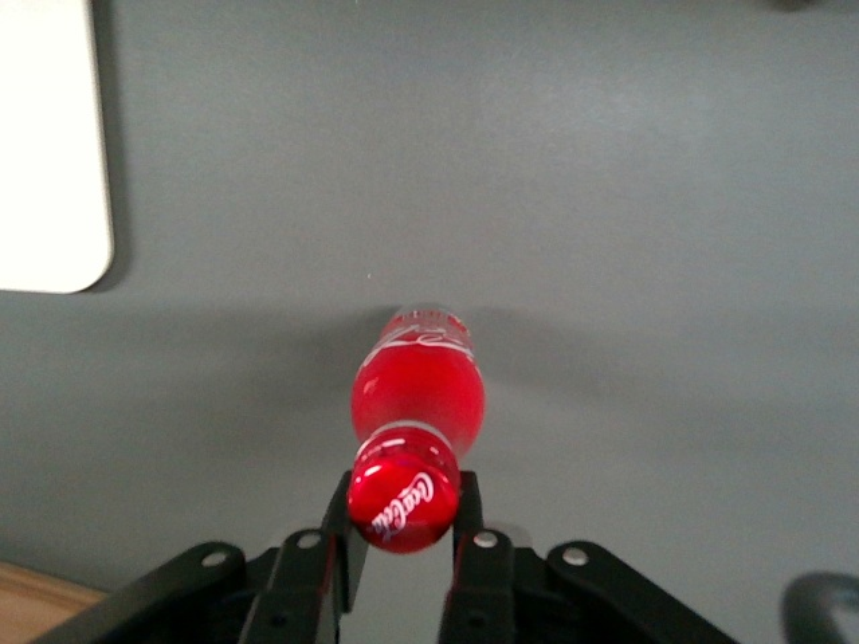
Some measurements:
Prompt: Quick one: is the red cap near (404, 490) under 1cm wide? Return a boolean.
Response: False

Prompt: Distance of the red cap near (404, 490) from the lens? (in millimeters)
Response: 122

